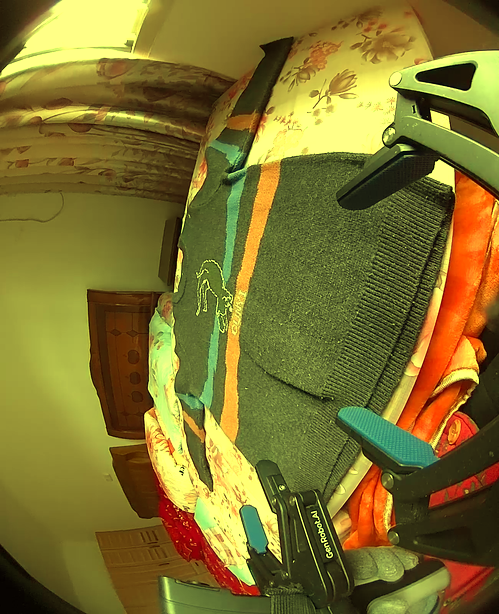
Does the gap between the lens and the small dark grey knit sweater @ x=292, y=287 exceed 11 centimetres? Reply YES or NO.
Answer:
YES
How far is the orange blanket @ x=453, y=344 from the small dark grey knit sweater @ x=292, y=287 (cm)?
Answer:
16.8 centimetres
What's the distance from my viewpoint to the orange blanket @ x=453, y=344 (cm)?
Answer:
14.8 centimetres
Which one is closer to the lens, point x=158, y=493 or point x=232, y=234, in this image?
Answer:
Point x=232, y=234
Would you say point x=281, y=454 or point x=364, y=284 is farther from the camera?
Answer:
Point x=281, y=454
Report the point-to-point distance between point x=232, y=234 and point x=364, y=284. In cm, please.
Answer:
22.9 centimetres
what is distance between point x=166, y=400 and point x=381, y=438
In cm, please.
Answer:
119.1 centimetres
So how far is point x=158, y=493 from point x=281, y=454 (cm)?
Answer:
314.3 centimetres
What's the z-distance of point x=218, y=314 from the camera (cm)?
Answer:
37.3 centimetres
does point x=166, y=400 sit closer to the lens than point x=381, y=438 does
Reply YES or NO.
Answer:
NO
